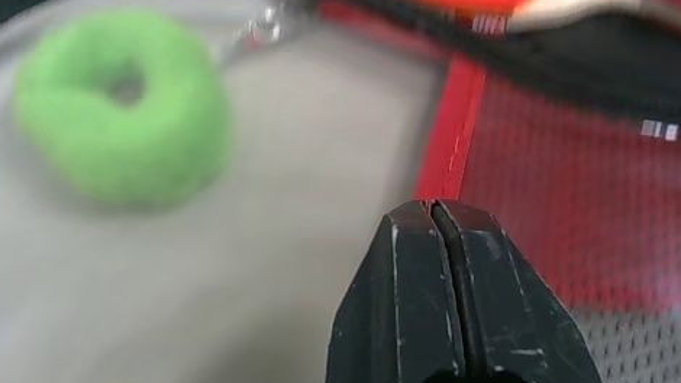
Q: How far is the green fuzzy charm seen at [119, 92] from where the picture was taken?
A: 0.167m.
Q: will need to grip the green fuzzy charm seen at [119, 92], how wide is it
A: 0.060m.
